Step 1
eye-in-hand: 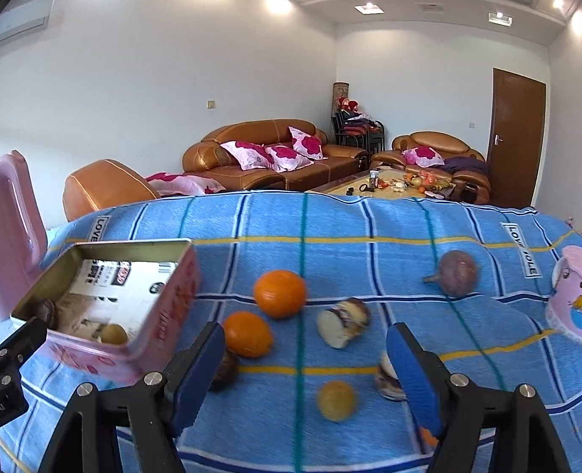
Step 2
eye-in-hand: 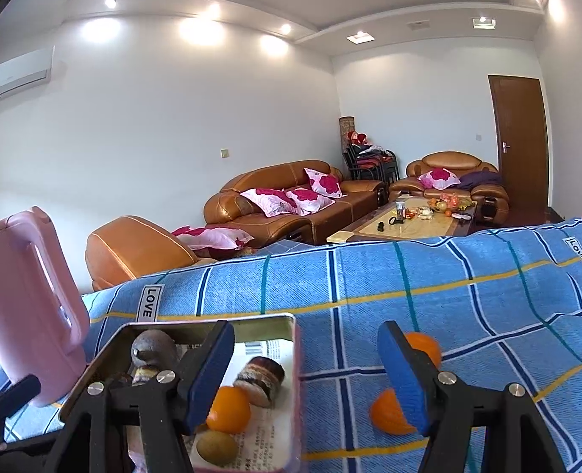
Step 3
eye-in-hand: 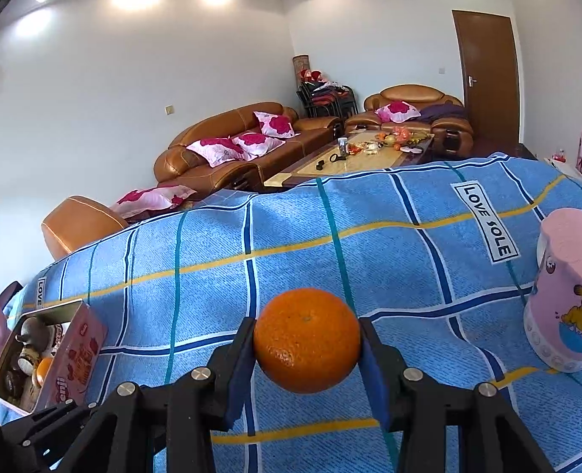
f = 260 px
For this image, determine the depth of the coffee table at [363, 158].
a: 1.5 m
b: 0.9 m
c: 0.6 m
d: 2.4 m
a: 1.5 m

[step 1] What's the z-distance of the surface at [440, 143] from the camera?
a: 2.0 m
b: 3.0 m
b: 3.0 m

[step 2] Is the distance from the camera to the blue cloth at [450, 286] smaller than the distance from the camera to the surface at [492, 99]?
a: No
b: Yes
b: Yes

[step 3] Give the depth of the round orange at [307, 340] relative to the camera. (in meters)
0.1 m

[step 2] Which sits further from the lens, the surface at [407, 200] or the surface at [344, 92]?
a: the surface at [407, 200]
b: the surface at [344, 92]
b: the surface at [344, 92]

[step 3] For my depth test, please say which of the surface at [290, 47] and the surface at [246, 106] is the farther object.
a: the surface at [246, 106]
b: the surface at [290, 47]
b: the surface at [290, 47]

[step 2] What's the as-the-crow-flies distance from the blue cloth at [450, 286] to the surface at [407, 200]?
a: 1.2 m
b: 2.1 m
b: 2.1 m

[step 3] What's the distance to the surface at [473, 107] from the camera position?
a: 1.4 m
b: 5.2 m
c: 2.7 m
c: 2.7 m

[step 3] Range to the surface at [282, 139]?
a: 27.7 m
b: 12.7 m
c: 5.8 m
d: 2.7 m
d: 2.7 m

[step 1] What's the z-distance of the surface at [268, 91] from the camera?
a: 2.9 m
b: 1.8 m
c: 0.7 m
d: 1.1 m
a: 2.9 m

